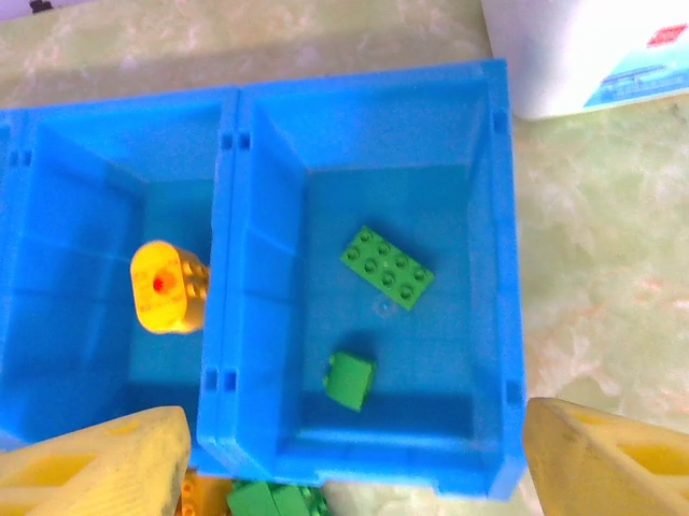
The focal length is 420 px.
If someone looked at this image through the back of the sheet, on which side of the orange lego seen at [168, 274] would they see the green lego seen at [371, 257], left or right?
a) left
b) right
a
If we cropped this photo down to only its left half, would the orange lego seen at [168, 274] still be in it?
a) yes
b) no
a
